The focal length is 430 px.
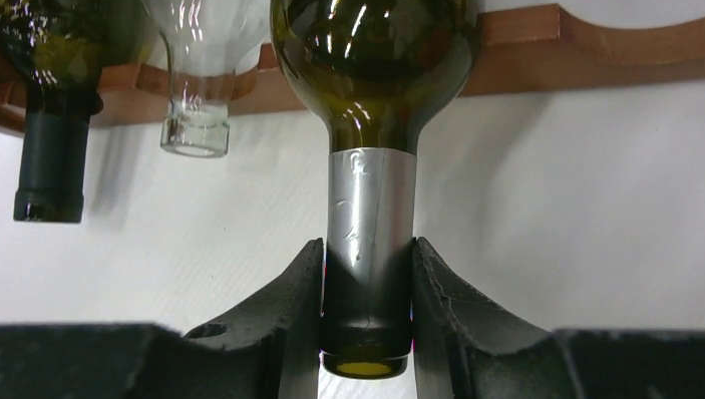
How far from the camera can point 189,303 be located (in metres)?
0.228

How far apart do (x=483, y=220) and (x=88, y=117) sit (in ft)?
0.719

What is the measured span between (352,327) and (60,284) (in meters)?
0.227

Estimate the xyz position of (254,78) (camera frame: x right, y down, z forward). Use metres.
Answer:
(-0.045, -0.056, 0.203)

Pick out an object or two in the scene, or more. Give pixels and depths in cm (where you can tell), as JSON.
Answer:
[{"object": "clear bottle", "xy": [196, 105]}, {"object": "dark bottle", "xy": [50, 145], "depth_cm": 23.2}]

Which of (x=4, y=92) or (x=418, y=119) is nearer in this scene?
(x=418, y=119)

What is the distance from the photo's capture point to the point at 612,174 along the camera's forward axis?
0.166m

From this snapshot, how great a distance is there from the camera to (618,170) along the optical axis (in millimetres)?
166

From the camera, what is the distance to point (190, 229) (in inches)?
9.36

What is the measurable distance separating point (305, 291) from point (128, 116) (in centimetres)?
20.8

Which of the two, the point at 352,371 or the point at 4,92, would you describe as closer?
the point at 352,371

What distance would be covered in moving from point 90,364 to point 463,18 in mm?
126

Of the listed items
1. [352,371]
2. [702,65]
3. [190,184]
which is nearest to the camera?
[352,371]

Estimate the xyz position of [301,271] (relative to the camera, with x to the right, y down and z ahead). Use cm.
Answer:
(-1.3, 1.8, 10.9)

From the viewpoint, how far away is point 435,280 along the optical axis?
0.329 ft

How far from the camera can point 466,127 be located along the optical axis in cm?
19.2

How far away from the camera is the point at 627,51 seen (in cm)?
15.4

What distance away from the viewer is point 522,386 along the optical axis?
40 millimetres
